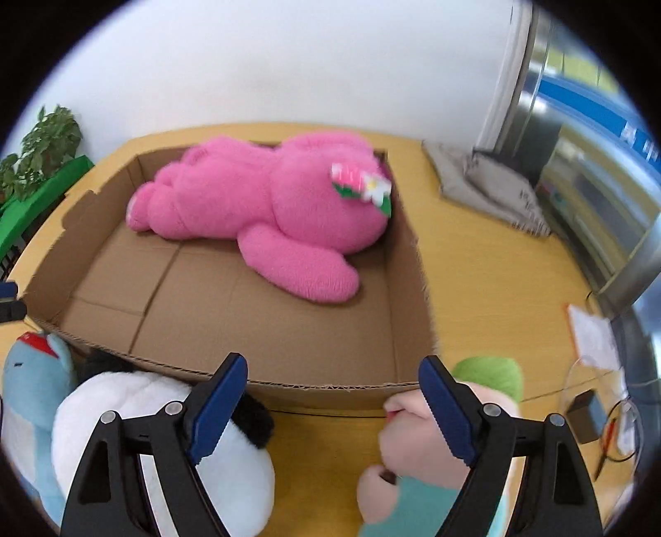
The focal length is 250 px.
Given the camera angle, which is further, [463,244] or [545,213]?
[545,213]

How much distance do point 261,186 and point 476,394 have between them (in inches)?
10.39

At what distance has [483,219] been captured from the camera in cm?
44.2

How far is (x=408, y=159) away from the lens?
577 millimetres

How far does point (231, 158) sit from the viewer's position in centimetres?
24.4

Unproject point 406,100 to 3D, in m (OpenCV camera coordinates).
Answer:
(0.232, -0.579, 0.618)

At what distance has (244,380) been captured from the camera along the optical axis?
0.346 feet

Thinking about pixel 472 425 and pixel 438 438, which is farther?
pixel 438 438

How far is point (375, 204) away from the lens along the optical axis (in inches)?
8.74

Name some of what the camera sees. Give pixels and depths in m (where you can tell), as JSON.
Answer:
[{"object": "red headband", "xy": [41, 343]}, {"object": "green hat", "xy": [490, 375], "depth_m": 0.137}, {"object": "open cardboard box", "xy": [265, 326], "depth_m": 0.238}, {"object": "big pink plush bear", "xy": [269, 207], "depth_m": 0.249}, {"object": "plant", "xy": [41, 157]}, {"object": "grey folded cloth", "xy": [488, 186], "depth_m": 0.446}]

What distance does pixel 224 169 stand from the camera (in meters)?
0.236

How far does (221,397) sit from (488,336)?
29.8 cm

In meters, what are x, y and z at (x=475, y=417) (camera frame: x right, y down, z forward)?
(0.046, 0.043, 0.065)

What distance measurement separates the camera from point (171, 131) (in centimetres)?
65.1

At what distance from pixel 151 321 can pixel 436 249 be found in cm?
38.6

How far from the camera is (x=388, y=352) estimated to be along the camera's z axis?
23.5 cm

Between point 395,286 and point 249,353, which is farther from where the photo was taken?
point 395,286

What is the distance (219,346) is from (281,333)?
62 millimetres
